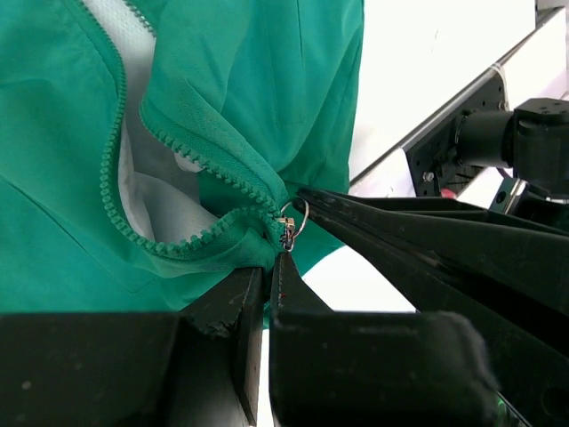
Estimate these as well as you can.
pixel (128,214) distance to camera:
14 centimetres.
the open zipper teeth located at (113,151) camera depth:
15 centimetres.
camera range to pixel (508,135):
36 centimetres.
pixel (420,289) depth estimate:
12 centimetres.
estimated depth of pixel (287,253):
13 centimetres.
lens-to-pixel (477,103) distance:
43 centimetres.
